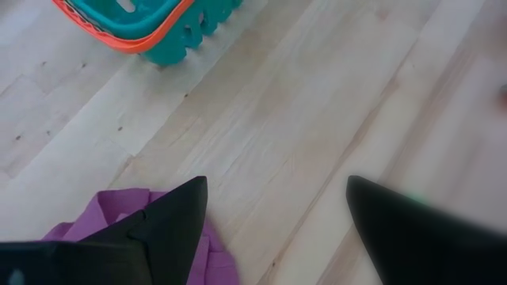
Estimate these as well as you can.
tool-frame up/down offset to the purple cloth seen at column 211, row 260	Down by 132 mm.
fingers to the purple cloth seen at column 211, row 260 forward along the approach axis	96 mm.
